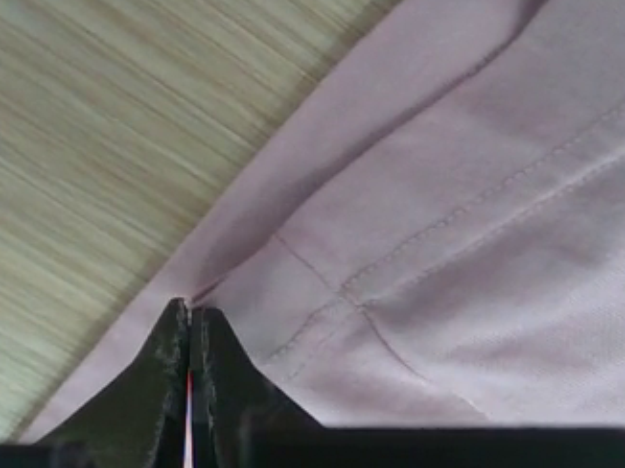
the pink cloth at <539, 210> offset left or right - Right 65 mm
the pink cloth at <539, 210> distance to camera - 141 mm
